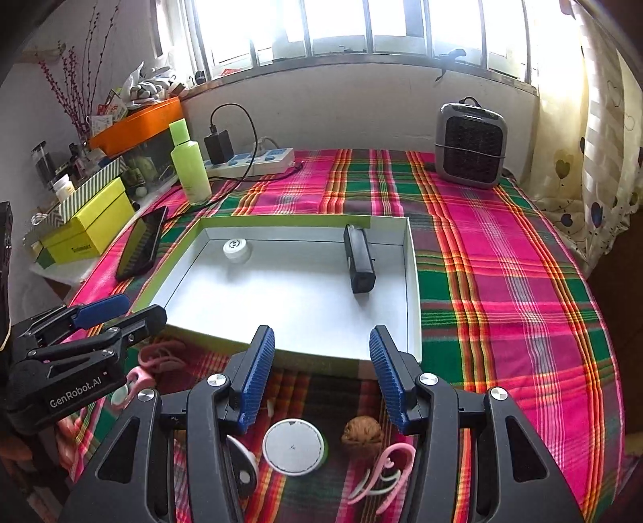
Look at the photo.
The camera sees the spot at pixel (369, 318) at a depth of 19 cm.
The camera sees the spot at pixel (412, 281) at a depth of 19 cm.
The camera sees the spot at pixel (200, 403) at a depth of 6 cm.
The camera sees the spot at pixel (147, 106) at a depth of 37 cm.
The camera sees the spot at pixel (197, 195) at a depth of 37 cm.
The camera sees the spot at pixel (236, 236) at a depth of 28 cm.
